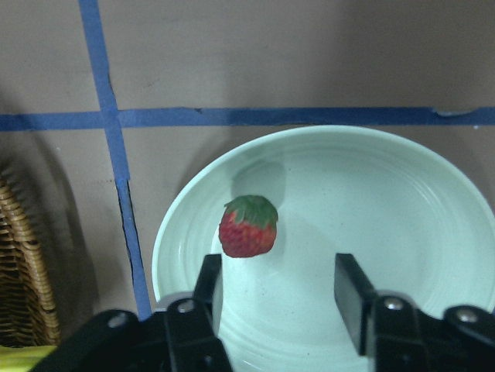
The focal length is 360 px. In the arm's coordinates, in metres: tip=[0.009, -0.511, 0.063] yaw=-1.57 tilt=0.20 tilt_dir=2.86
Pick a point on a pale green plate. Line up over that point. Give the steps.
Pale green plate: pixel (365, 193)
Spot straight below the gripper: (280, 220)
Error right in the picture ≈ 0.047 m
Error up in the picture ≈ 0.014 m
Picture right, in the arm's axes = (cos(yaw), sin(yaw)) = (cos(-1.57), sin(-1.57)) = (0.001, -1.000)
Picture up, in the arm's axes = (-sin(yaw), cos(yaw)) = (1.000, 0.001)
Move = error right * picture right + error up * picture up = 0.047 * (0.001, -1.000) + 0.014 * (1.000, 0.001) = (0.014, -0.047) m
Goal = tip + move = (0.009, -0.511) + (0.014, -0.047) = (0.023, -0.558) m
Distance to move = sqrt(0.014^2 + (-0.047)^2) = 0.049 m
Lined up already (within 0.02 m)? 0.049 >= 0.02, so no
